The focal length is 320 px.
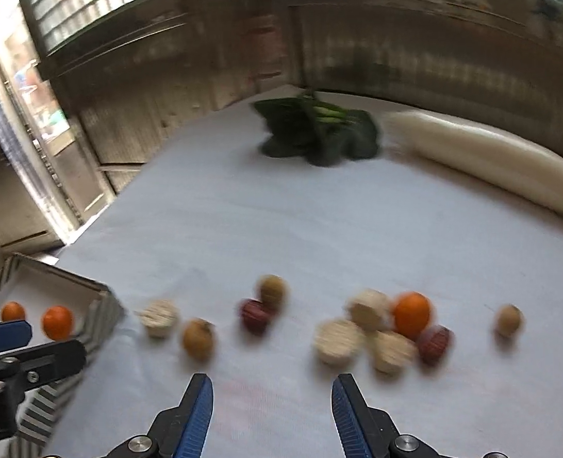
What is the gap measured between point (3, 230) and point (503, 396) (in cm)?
262.2

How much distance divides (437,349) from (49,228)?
7.029 feet

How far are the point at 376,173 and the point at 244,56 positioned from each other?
1.339ft

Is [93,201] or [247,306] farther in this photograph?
[93,201]

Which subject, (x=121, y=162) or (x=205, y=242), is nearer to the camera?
(x=205, y=242)

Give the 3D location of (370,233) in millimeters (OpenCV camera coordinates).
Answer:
(82, 2, 286)

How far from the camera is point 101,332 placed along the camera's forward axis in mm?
223

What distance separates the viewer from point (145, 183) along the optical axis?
0.428m

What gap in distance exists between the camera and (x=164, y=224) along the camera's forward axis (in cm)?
34.1

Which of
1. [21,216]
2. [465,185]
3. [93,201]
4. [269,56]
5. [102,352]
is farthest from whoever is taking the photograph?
[93,201]

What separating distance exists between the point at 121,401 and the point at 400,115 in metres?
0.419

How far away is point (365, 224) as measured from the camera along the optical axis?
0.296m

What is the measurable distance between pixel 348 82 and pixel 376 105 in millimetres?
93

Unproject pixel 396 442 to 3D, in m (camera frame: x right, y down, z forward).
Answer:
(0.032, 0.054, 0.066)

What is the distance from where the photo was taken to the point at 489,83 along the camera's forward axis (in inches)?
16.42

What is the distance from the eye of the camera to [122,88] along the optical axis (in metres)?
0.770

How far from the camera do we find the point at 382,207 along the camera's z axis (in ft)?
1.024

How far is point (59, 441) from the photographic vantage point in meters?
0.161

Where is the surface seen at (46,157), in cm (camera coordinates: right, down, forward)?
(-138.1, -52.7, 151.1)

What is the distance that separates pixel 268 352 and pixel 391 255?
13.4 cm

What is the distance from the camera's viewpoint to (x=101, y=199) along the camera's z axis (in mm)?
1980

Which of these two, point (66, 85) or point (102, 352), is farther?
point (66, 85)

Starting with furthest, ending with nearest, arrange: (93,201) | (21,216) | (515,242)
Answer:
(93,201), (21,216), (515,242)
